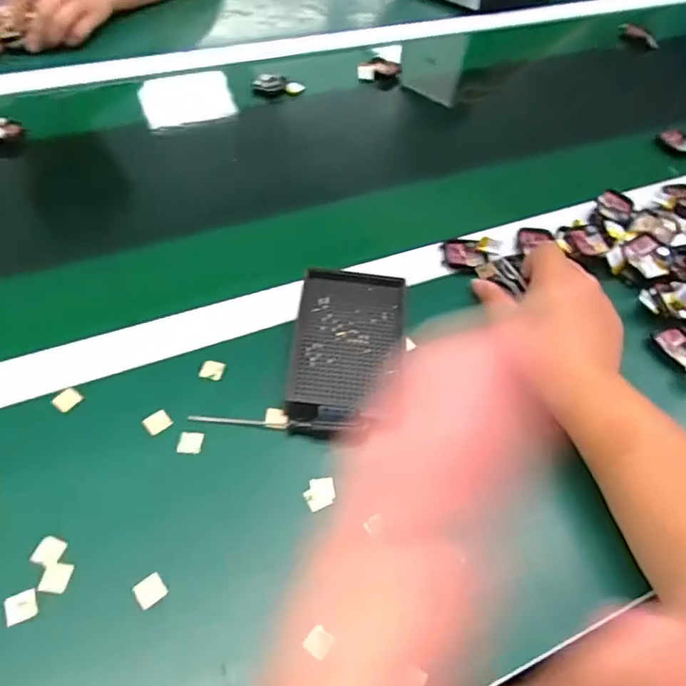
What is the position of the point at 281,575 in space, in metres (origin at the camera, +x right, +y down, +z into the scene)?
(-0.040, 0.149, 0.358)

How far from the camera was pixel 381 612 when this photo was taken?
0.35 m

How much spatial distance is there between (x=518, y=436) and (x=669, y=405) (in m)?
0.17

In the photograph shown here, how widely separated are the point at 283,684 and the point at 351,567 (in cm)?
7.7

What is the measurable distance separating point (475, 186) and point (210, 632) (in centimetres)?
51.5

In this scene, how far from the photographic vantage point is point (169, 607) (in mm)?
342

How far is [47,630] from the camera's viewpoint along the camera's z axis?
12.84 inches

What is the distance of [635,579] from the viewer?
0.37 meters

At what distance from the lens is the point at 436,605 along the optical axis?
36.0 cm

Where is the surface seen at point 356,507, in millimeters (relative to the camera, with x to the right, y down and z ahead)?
(9, 114, 387)

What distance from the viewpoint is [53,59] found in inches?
29.73

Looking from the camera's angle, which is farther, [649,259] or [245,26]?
[245,26]

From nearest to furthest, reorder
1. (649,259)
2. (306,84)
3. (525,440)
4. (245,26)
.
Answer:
(525,440), (649,259), (306,84), (245,26)

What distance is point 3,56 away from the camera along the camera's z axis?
73.0 cm

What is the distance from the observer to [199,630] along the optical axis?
1.098ft

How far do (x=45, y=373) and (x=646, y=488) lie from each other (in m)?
0.43

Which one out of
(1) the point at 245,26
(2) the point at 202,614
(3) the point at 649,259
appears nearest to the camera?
(2) the point at 202,614

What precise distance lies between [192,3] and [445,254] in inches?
25.47

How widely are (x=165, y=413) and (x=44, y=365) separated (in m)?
0.10

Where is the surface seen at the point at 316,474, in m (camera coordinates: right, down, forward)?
(-0.019, 0.094, 0.398)

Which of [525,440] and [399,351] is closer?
[525,440]

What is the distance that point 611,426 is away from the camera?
378 mm

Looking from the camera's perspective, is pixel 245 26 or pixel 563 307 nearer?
pixel 563 307
